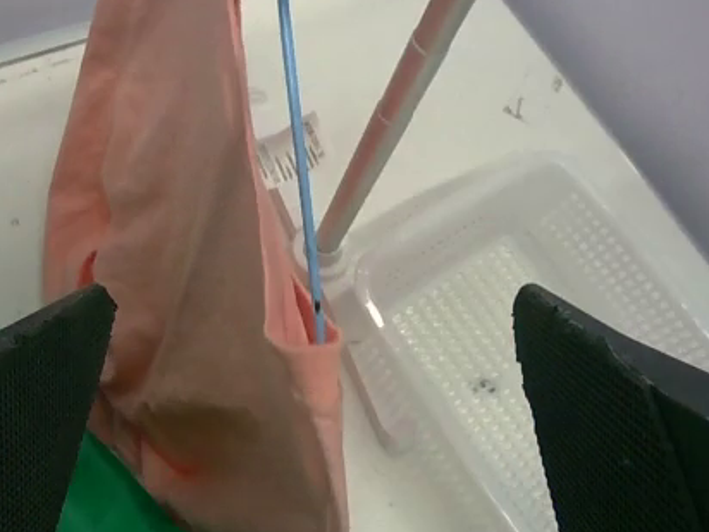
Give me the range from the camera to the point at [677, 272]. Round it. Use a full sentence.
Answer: Measured from the camera, the point at [677, 272] is 75 cm away.
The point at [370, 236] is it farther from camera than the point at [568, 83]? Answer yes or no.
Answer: No
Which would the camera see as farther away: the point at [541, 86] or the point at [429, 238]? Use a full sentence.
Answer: Between the point at [541, 86] and the point at [429, 238], the one lying at greater depth is the point at [541, 86].
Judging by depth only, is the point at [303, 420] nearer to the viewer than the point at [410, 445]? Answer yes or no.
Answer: Yes
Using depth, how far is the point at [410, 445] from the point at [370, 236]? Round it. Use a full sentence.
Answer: Measured in 3D, the distance from the point at [410, 445] to the point at [370, 236] is 20 cm.
